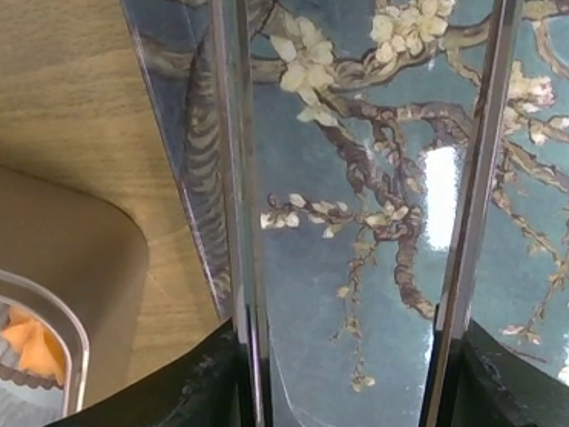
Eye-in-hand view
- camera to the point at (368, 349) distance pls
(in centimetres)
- approximately 23.3 centimetres
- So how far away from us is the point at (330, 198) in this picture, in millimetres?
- approximately 205 millimetres
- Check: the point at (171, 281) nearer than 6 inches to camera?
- no
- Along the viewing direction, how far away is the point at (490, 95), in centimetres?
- approximately 17.9 centimetres
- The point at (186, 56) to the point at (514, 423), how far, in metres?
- approximately 0.148 metres
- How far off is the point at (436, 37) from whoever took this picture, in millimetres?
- approximately 174 millimetres
